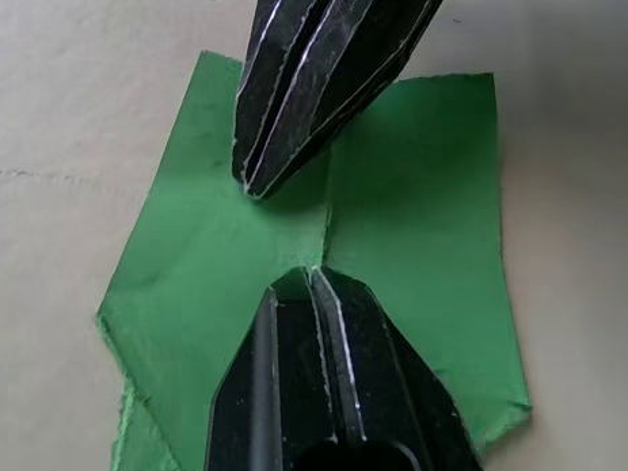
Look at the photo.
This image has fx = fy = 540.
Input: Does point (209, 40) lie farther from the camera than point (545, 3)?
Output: No.
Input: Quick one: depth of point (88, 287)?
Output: 0.100 m.
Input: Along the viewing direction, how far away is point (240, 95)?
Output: 0.107 m.
